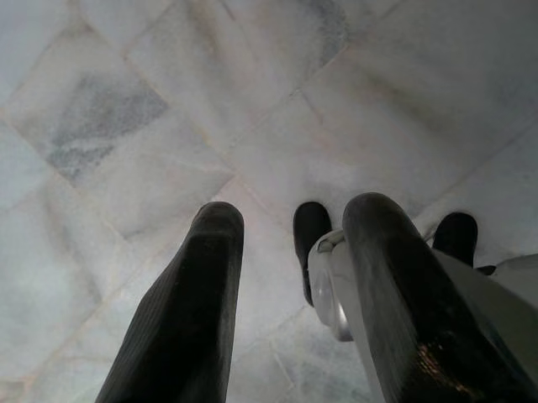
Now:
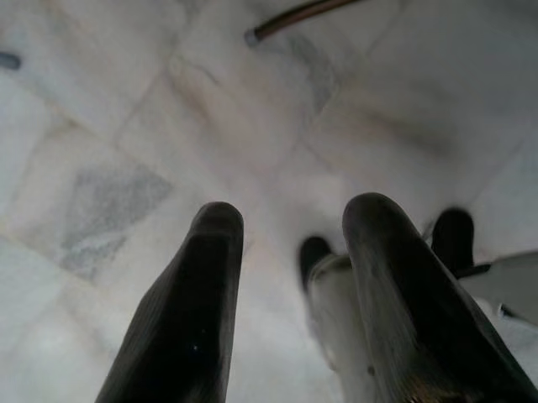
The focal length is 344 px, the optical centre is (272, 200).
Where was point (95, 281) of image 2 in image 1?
[76, 182]
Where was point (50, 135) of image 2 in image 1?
[65, 34]
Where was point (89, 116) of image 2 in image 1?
[105, 24]
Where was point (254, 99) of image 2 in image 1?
[263, 40]
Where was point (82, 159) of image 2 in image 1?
[90, 63]
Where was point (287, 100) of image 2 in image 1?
[295, 47]
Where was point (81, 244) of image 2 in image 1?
[70, 144]
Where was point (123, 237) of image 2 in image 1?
[111, 145]
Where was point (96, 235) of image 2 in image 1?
[86, 138]
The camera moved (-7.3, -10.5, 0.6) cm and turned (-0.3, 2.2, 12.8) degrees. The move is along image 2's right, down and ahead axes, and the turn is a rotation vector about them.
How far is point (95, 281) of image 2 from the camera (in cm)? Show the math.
In image 1: (76, 182)
Lens distortion: small
With the camera's turn undone = (76, 182) rotated by (0.3, -2.2, -12.8) degrees = (59, 226)
Disparity in y = 226 − 281 = -55 px
Pixels from centre = 226 − 200 = 26 px
Depth = (focal length × move down − pixels from centre × move ahead) ÷ disparity = (344 × (-10.5) − 26 × 0.6) ÷ (-55) = (-3612 − 15.6) ÷ (-55) = -3627.6 ÷ (-55) = 66.0 cm
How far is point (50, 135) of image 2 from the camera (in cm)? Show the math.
In image 1: (65, 34)
Lens distortion: small
With the camera's turn undone = (65, 34) rotated by (0.3, -2.2, -12.8) degrees = (13, 80)
Disparity in y = 80 − 135 = -55 px
Pixels from centre = 80 − 200 = -120 px
Depth = (focal length × move down − pixels from centre × move ahead) ÷ disparity = (344 × (-10.5) − (-120) × 0.6) ÷ (-55) = (-3612 − (-72)) ÷ (-55) = -3540 ÷ (-55) = 64.4 cm
